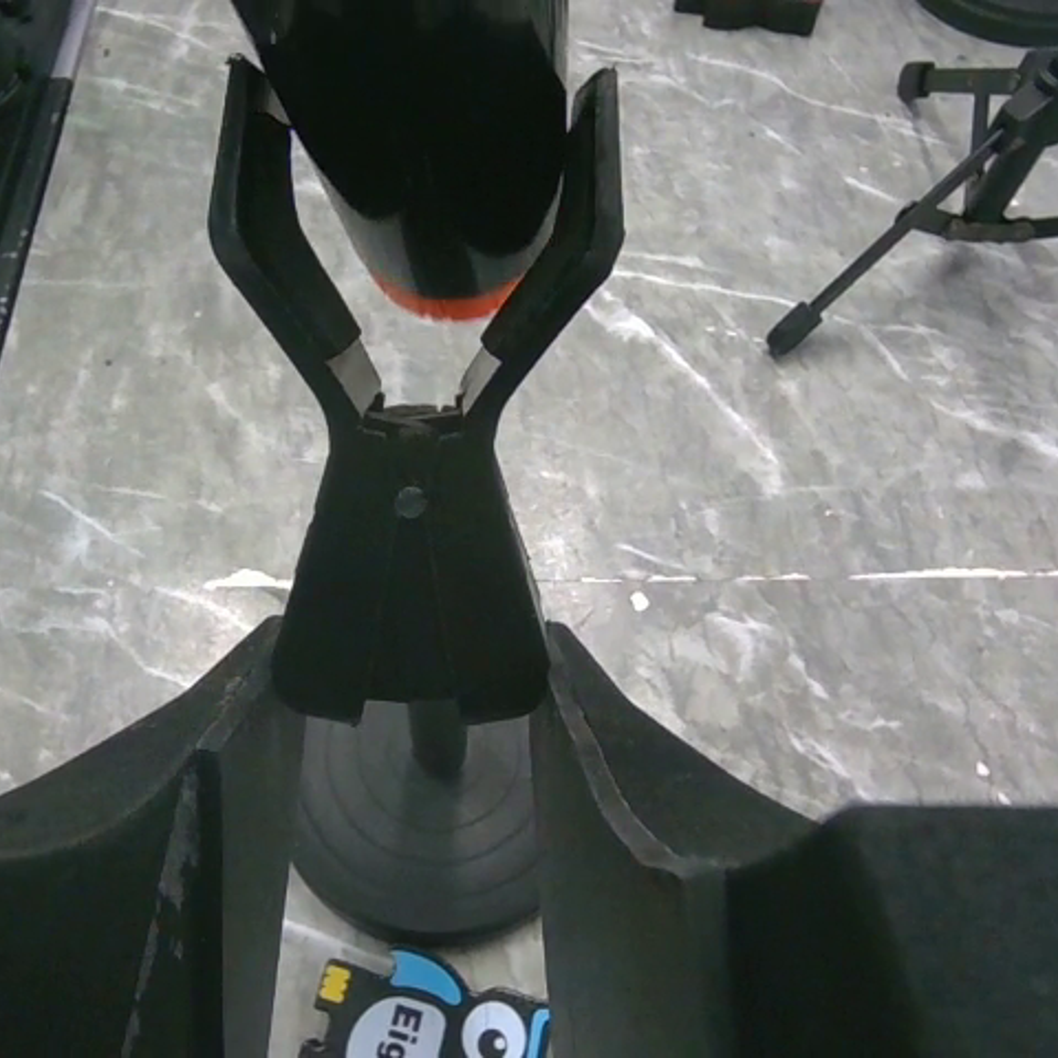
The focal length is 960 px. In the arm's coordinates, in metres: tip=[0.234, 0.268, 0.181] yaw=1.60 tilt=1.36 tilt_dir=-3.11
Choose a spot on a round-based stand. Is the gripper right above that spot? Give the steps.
Round-based stand: at (413, 836)
Spot straight below the gripper: (416, 644)
Offset right in the image ≈ -0.012 m
Offset up in the image ≈ 0.000 m
Image right, in the arm's axes = (cos(yaw), sin(yaw)) = (cos(1.60), sin(1.60)) = (-0.029, 1.000)
Image up, in the arm's axes = (-sin(yaw), cos(yaw)) = (-1.000, -0.029)
Move = offset right * image right + offset up * image up = -0.012 * (-0.029, 1.000) + 0.000 * (-1.000, -0.029) = (0.000, -0.012) m
New position = tip + move = (0.234, 0.268) + (0.000, -0.012) = (0.234, 0.256) m
Distance to move = sqrt(0.000^2 + (-0.012)^2) = 0.012 m
Lined up (within 0.02 m)? 0.012 < 0.02, so yes
